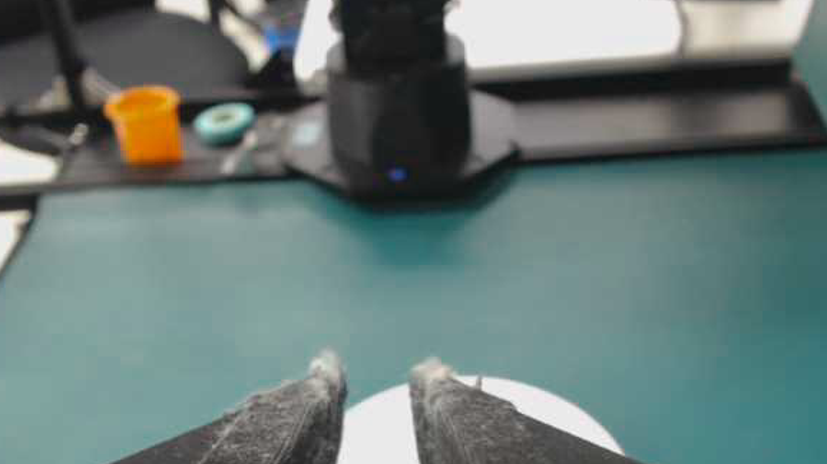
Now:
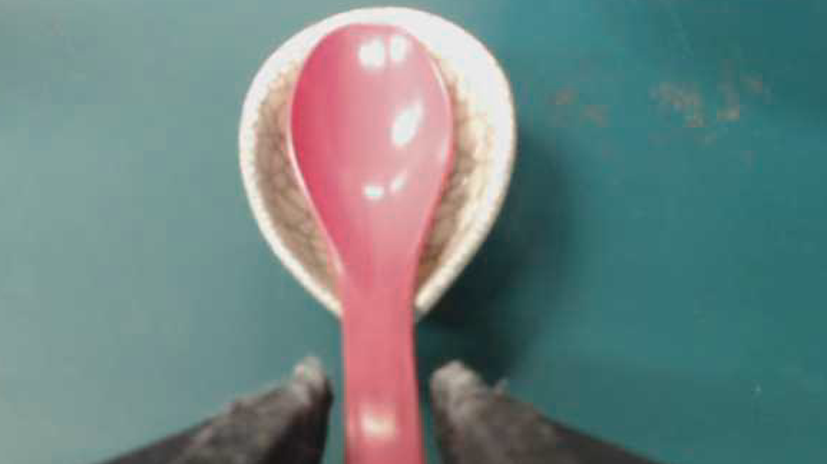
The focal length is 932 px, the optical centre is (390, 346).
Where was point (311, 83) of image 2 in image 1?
out of view
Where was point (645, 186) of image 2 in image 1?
out of view
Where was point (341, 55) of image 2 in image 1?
out of view
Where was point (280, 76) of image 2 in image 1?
out of view
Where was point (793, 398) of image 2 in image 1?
out of view
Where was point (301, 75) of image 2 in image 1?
out of view
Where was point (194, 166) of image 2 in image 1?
out of view
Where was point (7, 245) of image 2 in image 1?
out of view
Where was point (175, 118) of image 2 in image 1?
out of view
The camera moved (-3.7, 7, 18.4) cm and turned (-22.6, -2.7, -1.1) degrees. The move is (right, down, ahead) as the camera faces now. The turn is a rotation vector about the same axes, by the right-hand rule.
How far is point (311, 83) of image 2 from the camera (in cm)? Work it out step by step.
Match in image 1: out of view, so can't triangulate
Estimated depth ≈ 22.4 cm
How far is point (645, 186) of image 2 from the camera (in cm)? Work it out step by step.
Match in image 1: out of view, so can't triangulate
Estimated depth ≈ 24.3 cm
